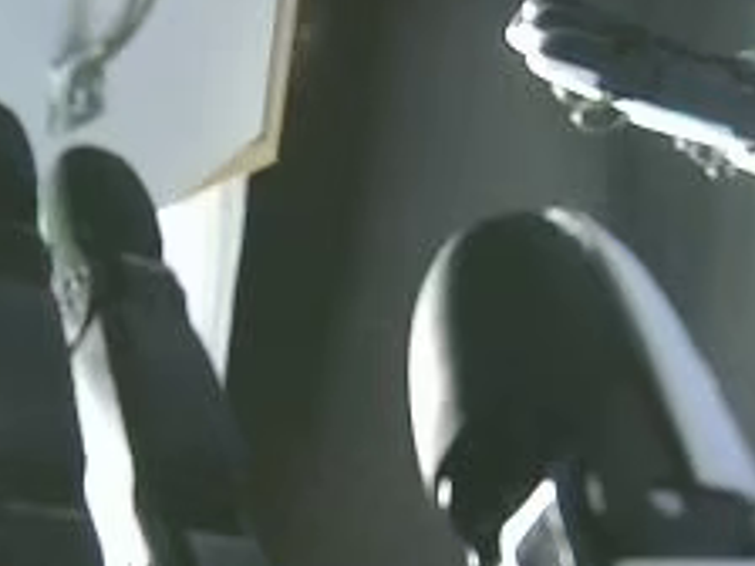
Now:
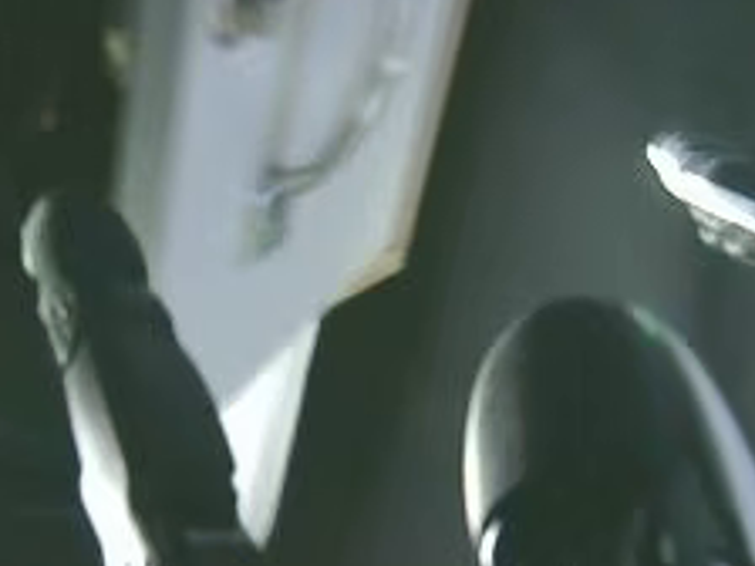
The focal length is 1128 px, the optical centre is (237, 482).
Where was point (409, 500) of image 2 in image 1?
[356, 413]
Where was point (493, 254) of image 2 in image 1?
[416, 163]
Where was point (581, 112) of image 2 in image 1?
[489, 15]
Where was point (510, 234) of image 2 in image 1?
[430, 141]
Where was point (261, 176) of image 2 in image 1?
[66, 48]
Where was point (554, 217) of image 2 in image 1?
[471, 121]
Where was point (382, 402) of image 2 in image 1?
[322, 319]
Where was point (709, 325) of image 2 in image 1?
[627, 215]
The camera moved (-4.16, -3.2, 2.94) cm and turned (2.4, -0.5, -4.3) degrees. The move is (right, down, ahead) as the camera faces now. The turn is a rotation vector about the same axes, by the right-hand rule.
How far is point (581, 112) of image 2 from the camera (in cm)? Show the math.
Same point in image 1: (489, 15)
Lens distortion: small
With the camera's turn undone = (489, 15) rotated by (-2.4, 0.5, 4.3) degrees = (527, 89)
Parallax in x = 527 - 581 = -54 px
Pixels from centre = 527 - 237 = 290 px
Depth = (focal length · move right - pixels from centre · move ahead) / parallax = (1128 · (-4.16) - 290 · 2.94) / (-54) = (-4692.48 - 852.6) / (-54) = -5545.08 / (-54) = 102.7 cm
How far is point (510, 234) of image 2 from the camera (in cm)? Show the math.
Same point in image 1: (430, 141)
Lens distortion: small
With the camera's turn undone = (430, 141) rotated by (-2.4, 0.5, 4.3) degrees = (461, 207)
Parallax in x = 461 - 510 = -49 px
Pixels from centre = 461 - 237 = 224 px
Depth = (focal length · move right - pixels from centre · move ahead) / parallax = (1128 · (-4.16) - 224 · 2.94) / (-49) = (-4692.48 - 658.56) / (-49) = -5351.04 / (-49) = 109.2 cm
